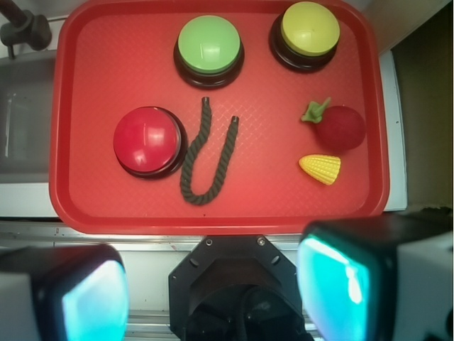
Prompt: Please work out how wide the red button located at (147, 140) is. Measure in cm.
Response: About 8.0 centimetres, judging by the image.

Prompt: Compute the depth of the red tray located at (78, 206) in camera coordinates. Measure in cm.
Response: Depth: 28.0 centimetres.

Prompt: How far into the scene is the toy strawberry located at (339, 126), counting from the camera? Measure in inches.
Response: Its depth is about 10.2 inches.

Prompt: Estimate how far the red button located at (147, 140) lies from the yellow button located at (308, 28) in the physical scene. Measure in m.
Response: Best guess: 0.224 metres.

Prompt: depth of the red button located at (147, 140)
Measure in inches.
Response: Roughly 9.9 inches.

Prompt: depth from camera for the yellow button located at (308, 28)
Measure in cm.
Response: The depth is 25.9 centimetres.

